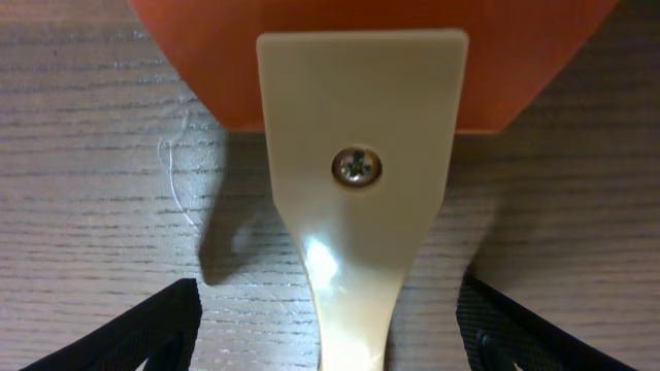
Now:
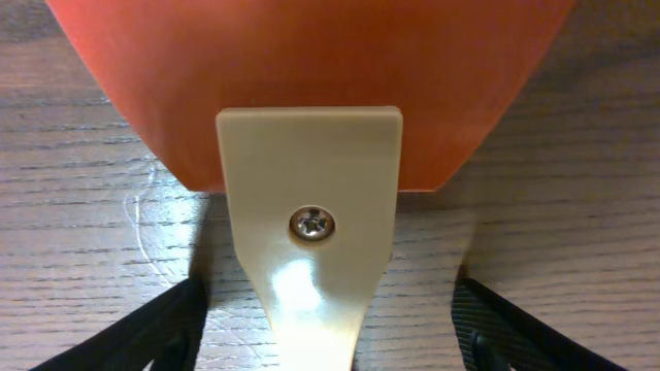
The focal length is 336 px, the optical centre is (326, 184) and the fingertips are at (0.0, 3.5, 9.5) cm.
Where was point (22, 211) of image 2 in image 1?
[59, 156]
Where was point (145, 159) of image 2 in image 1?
[179, 100]
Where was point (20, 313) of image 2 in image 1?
[62, 259]
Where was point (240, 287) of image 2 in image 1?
[273, 240]
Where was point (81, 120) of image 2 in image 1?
[115, 57]
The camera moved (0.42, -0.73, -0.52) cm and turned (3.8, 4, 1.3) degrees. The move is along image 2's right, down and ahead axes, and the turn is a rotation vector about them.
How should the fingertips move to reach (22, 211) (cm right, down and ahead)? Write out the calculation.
Same point in image 1: (59, 156)
Lens distortion: small
With the camera's turn undone = (59, 156) rotated by (-3.8, -4, -1.3) degrees = (19, 184)
Parallax in y = 184 - 211 = -27 px
Pixels from centre = 184 - 184 = 0 px
Depth = (focal length × move down - pixels from centre × move ahead) / parallax = (336 × (-0.73) - 0 × (-0.52)) / (-27) = (-245.28 - 0) / (-27) = -245.28 / (-27) = 9.1 cm
Right of the camera = (x - centre x) × depth / focal length = (22 - 326) × 9.1 / 336 = -8.2 cm
Down from the camera = (y - centre y) × depth / focal length = (211 - 184) × 9.1 / 336 = 0.7 cm
From the fingertips = (right, down, depth) - fingertips = (-8.2, 0.7, 9.1) - (0.0, 3.5, 9.5) = (-8.2, -2.8, -0.4) cm
If I closed now, would that point be between the fingertips? no
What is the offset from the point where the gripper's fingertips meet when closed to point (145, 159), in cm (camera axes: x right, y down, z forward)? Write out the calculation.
Same point in image 1: (179, 100)
Lens distortion: small
With the camera's turn undone = (179, 100) rotated by (-3.8, -4, -1.3) degrees = (151, 125)
Parallax in y = 125 - 159 = -34 px
Pixels from centre = 125 - 184 = -59 px
Depth = (focal length × move down - pixels from centre × move ahead) / parallax = (336 × (-0.73) - (-59) × (-0.52)) / (-34) = (-245.28 - 30.68) / (-34) = -275.96 / (-34) = 8.1 cm
Right of the camera = (x - centre x) × depth / focal length = (145 - 326) × 8.1 / 336 = -4.4 cm
Down from the camera = (y - centre y) × depth / focal length = (159 - 184) × 8.1 / 336 = -0.6 cm
From the fingertips = (right, down, depth) - fingertips = (-4.4, -0.6, 8.1) - (0.0, 3.5, 9.5) = (-4.4, -4.1, -1.4) cm
If I closed now, would that point be between the fingertips? no
